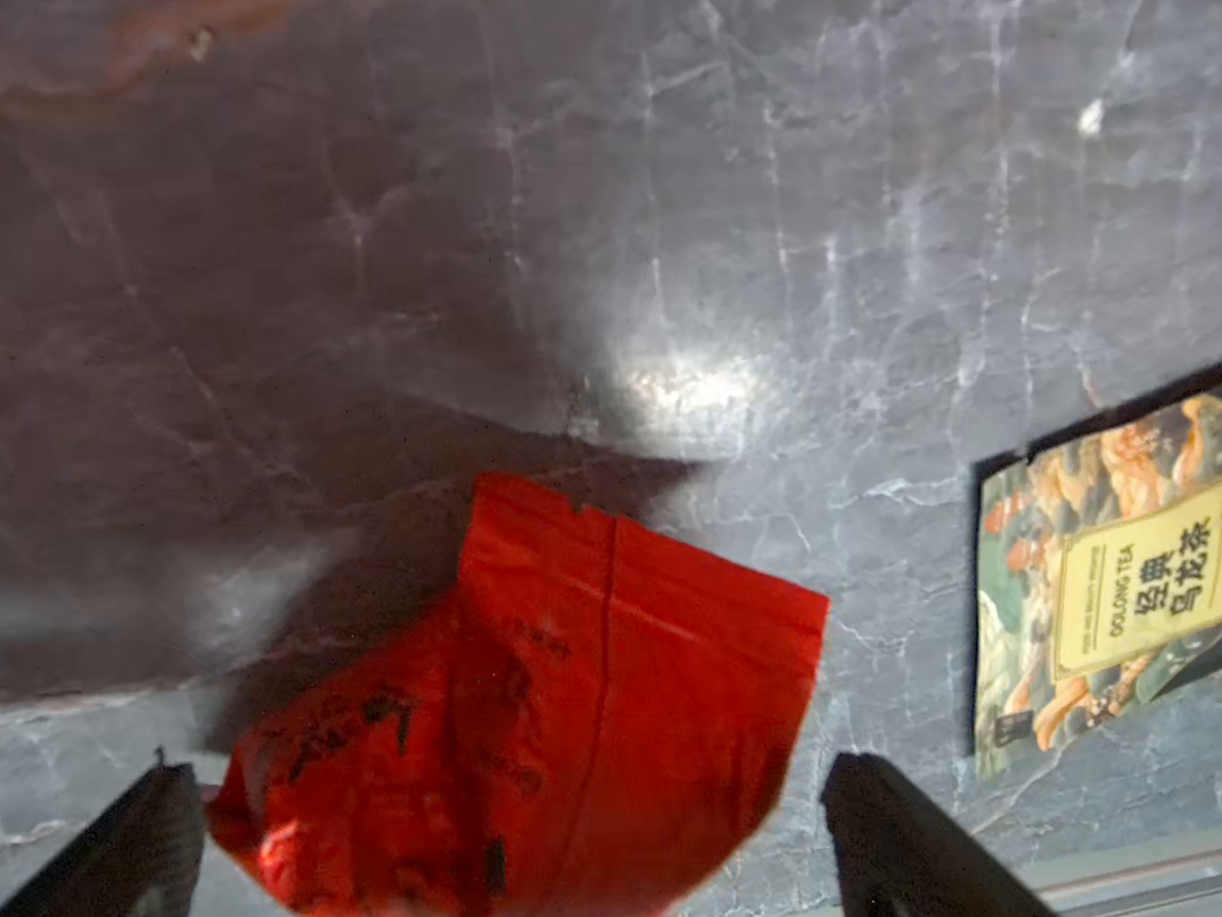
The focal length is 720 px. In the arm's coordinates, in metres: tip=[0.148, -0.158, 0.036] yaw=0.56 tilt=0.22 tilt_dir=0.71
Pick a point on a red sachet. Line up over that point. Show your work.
Red sachet: pixel (485, 804)
Going straight down, the gripper lands at: (517, 796)
Error right in the picture: about -0.006 m
Error up in the picture: about 0.011 m
Picture right, in the arm's axes = (cos(yaw), sin(yaw)) = (cos(0.56), sin(0.56)) = (0.847, 0.531)
Picture up, in the arm's axes = (-sin(yaw), cos(yaw)) = (-0.531, 0.847)
Move = error right * picture right + error up * picture up = -0.006 * (0.847, 0.531) + 0.011 * (-0.531, 0.847) = (-0.011, 0.006) m
Target = tip + move = (0.148, -0.158) + (-0.011, 0.006) = (0.137, -0.152) m
Length of the move = sqrt((-0.011)^2 + 0.006^2) = 0.013 m
Lined up to begin with (within 0.02 m)? 0.013 < 0.02, so yes
